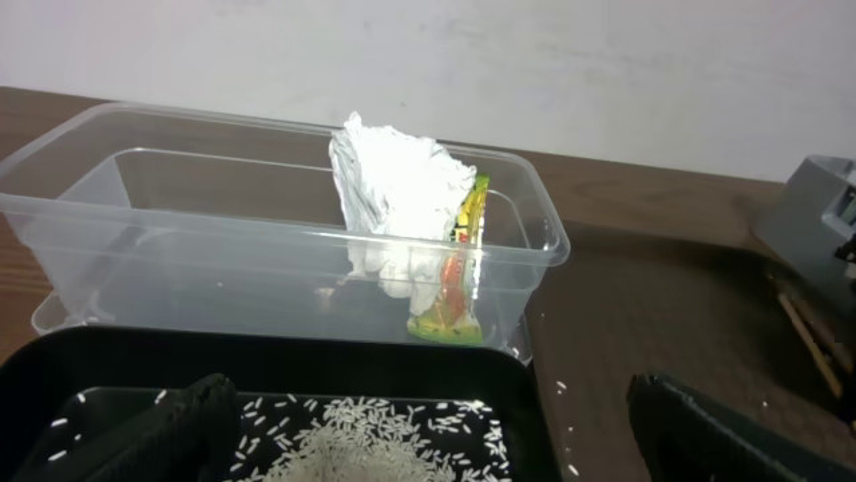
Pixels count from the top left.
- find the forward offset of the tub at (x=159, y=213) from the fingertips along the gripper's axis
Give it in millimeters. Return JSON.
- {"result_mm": 131}
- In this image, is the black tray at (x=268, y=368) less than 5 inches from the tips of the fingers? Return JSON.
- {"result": false}
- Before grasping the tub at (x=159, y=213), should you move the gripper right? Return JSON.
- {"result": false}
